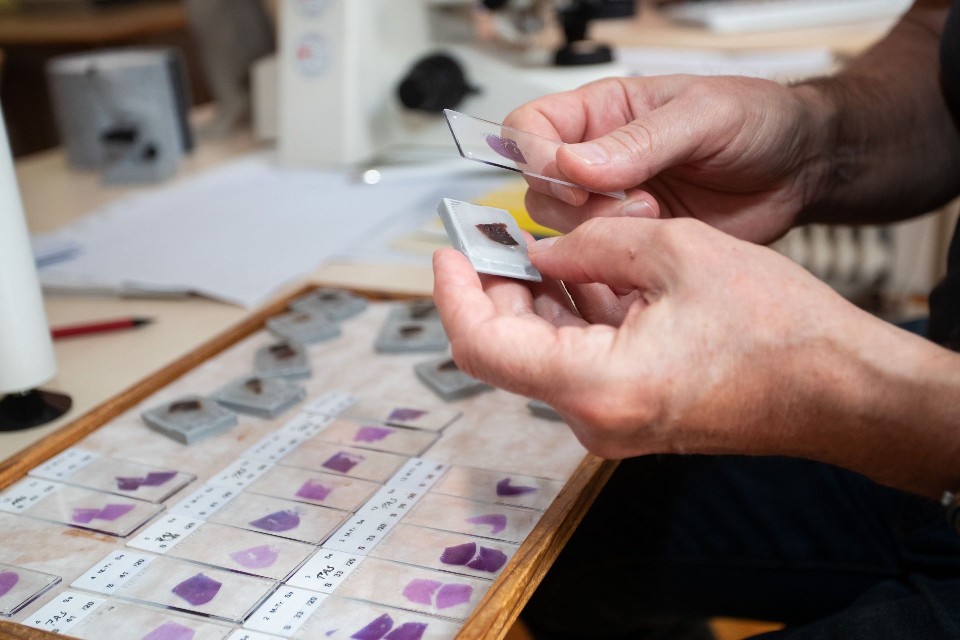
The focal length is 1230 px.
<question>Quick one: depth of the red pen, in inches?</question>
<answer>32.4</answer>
